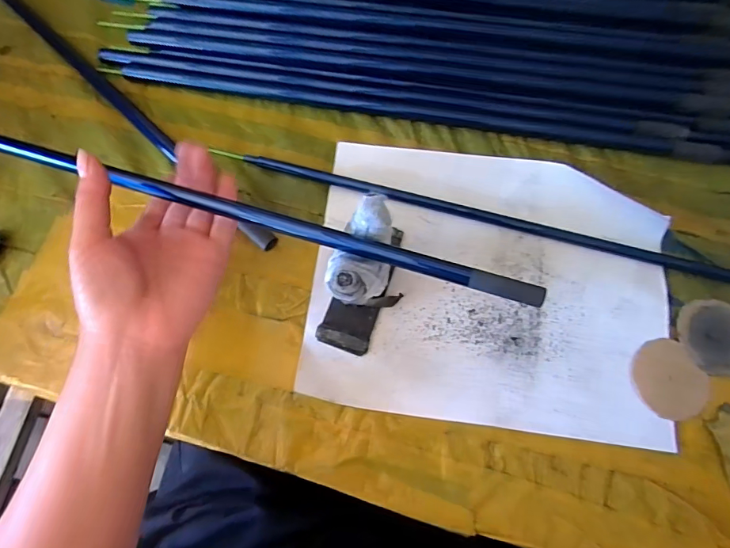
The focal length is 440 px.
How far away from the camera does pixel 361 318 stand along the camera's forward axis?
0.348 meters

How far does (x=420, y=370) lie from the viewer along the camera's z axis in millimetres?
341

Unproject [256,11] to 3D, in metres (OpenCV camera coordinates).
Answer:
(-0.109, -0.263, 0.441)

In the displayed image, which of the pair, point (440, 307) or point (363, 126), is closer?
point (440, 307)

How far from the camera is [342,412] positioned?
0.331m

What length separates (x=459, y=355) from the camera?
34.4 cm

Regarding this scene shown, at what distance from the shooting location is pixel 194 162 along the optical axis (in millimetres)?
302

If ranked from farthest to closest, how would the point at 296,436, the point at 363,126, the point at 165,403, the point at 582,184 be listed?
the point at 363,126 → the point at 582,184 → the point at 296,436 → the point at 165,403

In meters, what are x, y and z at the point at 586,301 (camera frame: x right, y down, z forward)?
(0.178, 0.022, 0.354)

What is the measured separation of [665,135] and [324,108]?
30.3cm

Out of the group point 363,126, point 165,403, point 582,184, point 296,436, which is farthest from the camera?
point 363,126

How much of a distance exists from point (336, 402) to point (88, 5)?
444 mm

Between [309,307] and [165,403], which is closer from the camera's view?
[165,403]

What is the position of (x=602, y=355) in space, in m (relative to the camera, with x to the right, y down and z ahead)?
(0.184, 0.063, 0.341)

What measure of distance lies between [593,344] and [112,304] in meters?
0.335

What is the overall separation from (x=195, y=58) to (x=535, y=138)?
32.6 centimetres

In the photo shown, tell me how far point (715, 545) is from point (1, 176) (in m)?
0.624

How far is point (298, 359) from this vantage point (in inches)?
13.45

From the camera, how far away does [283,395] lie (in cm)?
33.4

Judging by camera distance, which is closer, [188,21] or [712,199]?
[712,199]

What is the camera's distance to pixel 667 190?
14.97 inches

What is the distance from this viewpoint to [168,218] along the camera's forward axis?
12.45 inches

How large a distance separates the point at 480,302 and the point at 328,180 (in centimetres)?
16.6
